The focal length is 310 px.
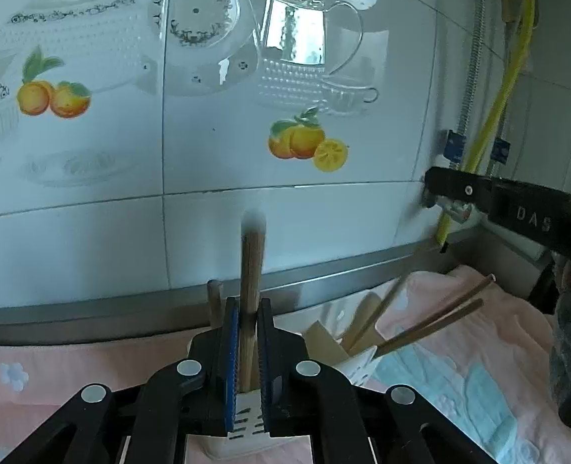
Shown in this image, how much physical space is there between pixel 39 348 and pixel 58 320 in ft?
0.137

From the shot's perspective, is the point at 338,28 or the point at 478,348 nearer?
the point at 338,28

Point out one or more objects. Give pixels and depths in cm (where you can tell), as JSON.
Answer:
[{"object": "pink cloth", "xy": [10, 407]}, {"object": "wooden chopstick", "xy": [250, 277]}, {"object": "white slotted holder", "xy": [243, 427], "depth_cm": 22.1}]

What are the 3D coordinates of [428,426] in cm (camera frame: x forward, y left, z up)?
(5.2, -3.3, -4.2)

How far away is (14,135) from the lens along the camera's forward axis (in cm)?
16.6

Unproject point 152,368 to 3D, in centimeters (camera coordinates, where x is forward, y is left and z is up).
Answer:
(28.2, 13.8, -14.7)

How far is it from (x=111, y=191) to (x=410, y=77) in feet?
1.176

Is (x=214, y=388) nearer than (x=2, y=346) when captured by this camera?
Yes

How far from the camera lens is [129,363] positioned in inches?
10.62

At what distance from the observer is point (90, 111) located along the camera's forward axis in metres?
0.194

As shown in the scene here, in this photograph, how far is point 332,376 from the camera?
7.3 cm

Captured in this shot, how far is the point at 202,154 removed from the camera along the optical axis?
0.260m

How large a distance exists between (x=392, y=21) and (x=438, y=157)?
21.7 cm

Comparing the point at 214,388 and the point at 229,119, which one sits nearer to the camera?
the point at 214,388

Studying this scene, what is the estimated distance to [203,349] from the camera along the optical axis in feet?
0.276

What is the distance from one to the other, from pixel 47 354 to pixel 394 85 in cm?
49.2

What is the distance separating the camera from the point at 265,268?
0.360m

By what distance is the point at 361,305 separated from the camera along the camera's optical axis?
31.2 cm
